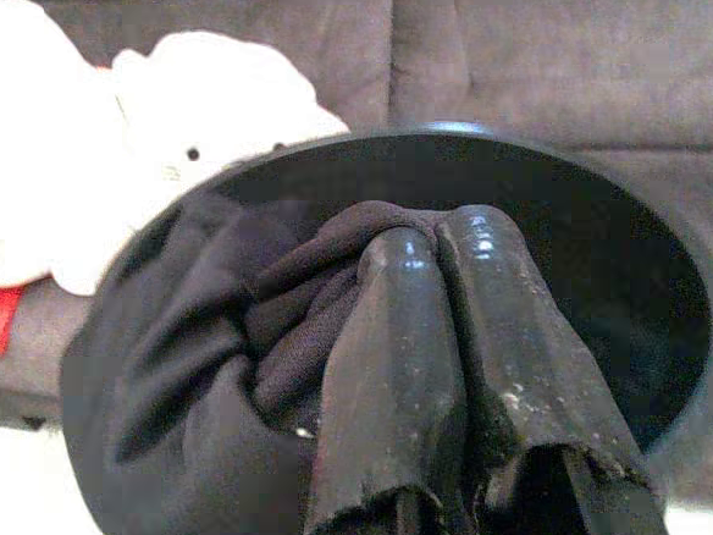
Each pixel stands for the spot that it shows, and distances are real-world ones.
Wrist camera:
What distance separates the spot at (x=490, y=145) from the spot at (x=426, y=253)? Use a full sentence. The segment joining the spot at (x=490, y=145) and the spot at (x=426, y=253) has a length of 28.4 cm.
Compared to the spot at (x=534, y=336), how much farther from the lens is the spot at (x=267, y=430)? Use a full sentence. Seen from the camera, the spot at (x=267, y=430) lies further off than the spot at (x=534, y=336) by about 4.0 cm.
Is the spot at (x=426, y=253) less than 4 cm from the camera? no
From this vantage point, how far off is the spot at (x=308, y=121)? Use a full sentence. In this image, the depth of the spot at (x=308, y=121) is roughly 66.5 cm.
Work out how far the spot at (x=233, y=371) is from the camera's viewpoint. Use a full sentence. The camera sees the spot at (x=233, y=371) at a depth of 12.4 cm.
